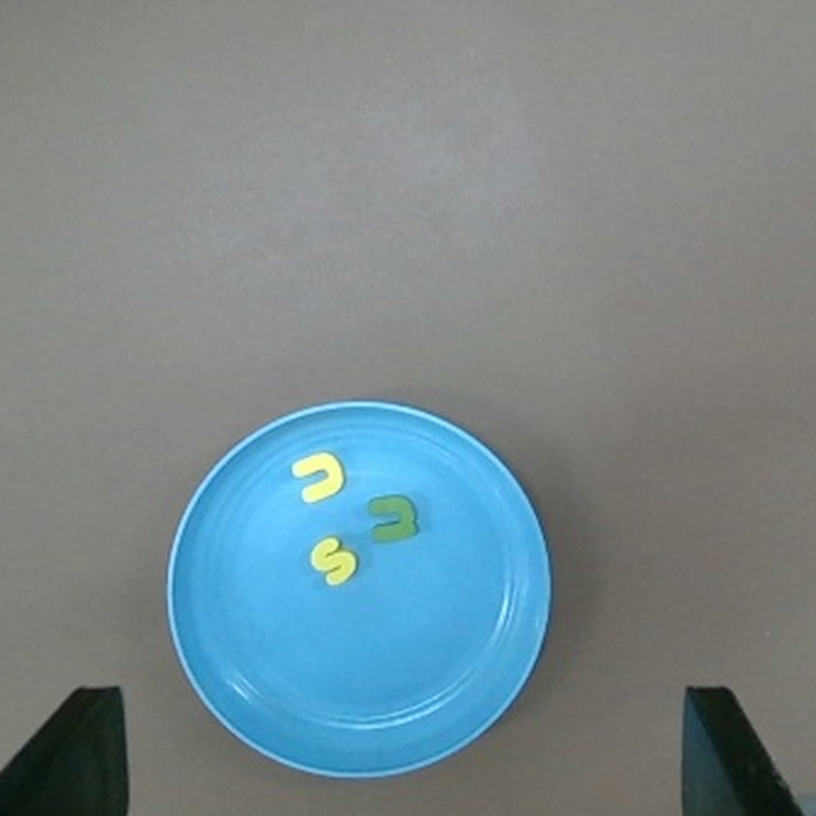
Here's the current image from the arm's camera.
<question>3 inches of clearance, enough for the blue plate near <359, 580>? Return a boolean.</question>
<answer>False</answer>
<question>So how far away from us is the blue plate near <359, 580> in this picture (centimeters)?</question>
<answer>Its depth is about 50.5 centimeters.</answer>
